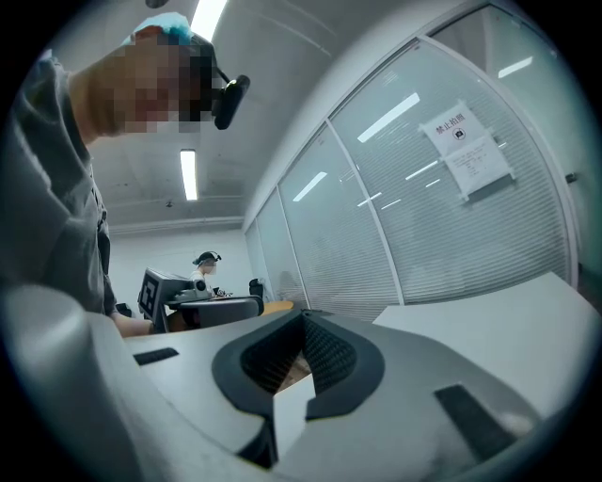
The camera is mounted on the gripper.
From this vantage point, how far off is the point at (190, 170)? A rough figure will do. Answer: 1.6 m
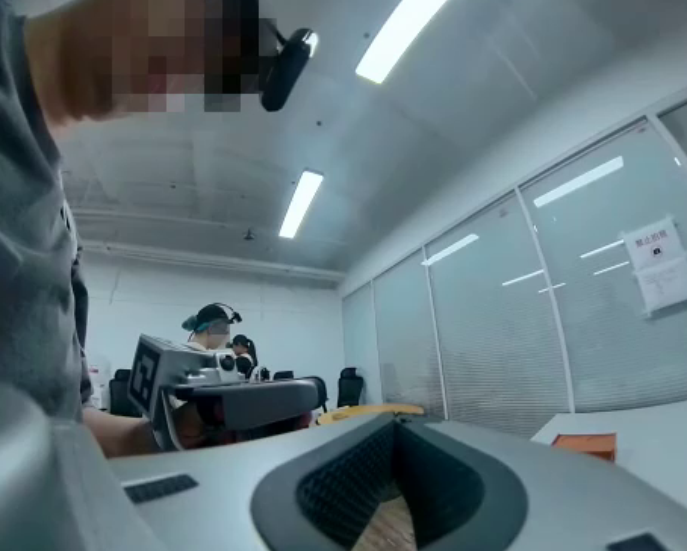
From this vantage point, how far off is the point at (348, 88)? A rough figure will do. Answer: 2.0 m
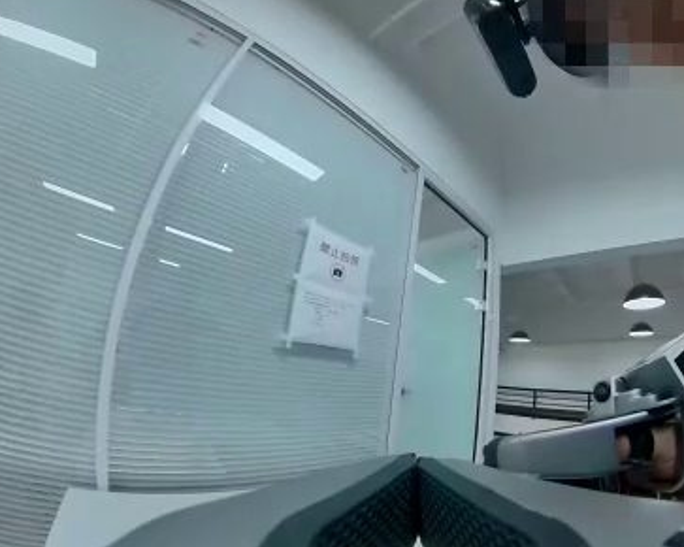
From this vantage point, how far off is the point at (244, 217)? A rough figure will do. Answer: 1.0 m
